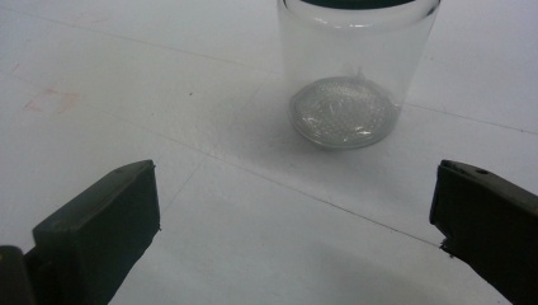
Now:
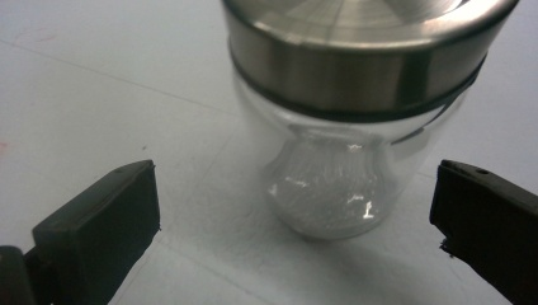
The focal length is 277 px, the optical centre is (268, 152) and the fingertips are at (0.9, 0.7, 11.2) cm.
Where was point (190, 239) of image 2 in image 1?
[232, 152]
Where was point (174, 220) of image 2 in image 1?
[218, 141]
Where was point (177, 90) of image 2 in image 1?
[215, 54]
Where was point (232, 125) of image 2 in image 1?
[263, 76]
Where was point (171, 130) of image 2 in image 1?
[212, 81]
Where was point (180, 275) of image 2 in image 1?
[226, 175]
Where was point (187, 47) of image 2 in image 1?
[221, 23]
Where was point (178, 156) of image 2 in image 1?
[219, 99]
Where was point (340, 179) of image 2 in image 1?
[352, 111]
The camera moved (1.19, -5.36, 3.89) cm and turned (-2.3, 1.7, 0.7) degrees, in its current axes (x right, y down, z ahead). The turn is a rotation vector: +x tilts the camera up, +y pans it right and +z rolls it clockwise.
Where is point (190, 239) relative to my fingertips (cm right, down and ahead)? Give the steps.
Match in image 1: (232, 152)
Lens distortion: small
Without the rotation = (232, 152) rotated by (2.3, -1.7, -0.7) degrees = (224, 141)
Shift in y = 141 - 239 = -98 px
Pixels from centre = 141 - 152 = -11 px
Depth = (focal length × move down - pixels from centre × move ahead) / shift = (277 × (-5.36) - (-11) × 3.89) / (-98) = (-1484.72 - (-42.79)) / (-98) = -1441.93 / (-98) = 14.7 cm
Right of the camera = (x - centre x) × depth / focal length = (190 - 268) × 14.7 / 277 = -4.1 cm
Down from the camera = (y - centre y) × depth / focal length = (239 - 152) × 14.7 / 277 = 4.6 cm
Offset = (right, down, depth) - fingertips = (-4.1, 4.6, 14.7) - (0.9, 0.7, 11.2) = (-5.0, 3.9, 3.5) cm
Would closing now pinch that exact spot? no
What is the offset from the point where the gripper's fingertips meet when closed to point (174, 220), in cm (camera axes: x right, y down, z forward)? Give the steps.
Match in image 1: (218, 141)
Lens distortion: small
Without the rotation = (218, 141) rotated by (2.3, -1.7, -0.7) degrees = (209, 130)
Shift in y = 130 - 220 = -90 px
Pixels from centre = 130 - 152 = -22 px
Depth = (focal length × move down - pixels from centre × move ahead) / shift = (277 × (-5.36) - (-22) × 3.89) / (-90) = (-1484.72 - (-85.58)) / (-90) = -1399.14 / (-90) = 15.5 cm
Right of the camera = (x - centre x) × depth / focal length = (174 - 268) × 15.5 / 277 = -5.3 cm
Down from the camera = (y - centre y) × depth / focal length = (220 - 152) × 15.5 / 277 = 3.8 cm
Offset = (right, down, depth) - fingertips = (-5.3, 3.8, 15.5) - (0.9, 0.7, 11.2) = (-6.2, 3.1, 4.3) cm
Would closing now pinch that exact spot? no
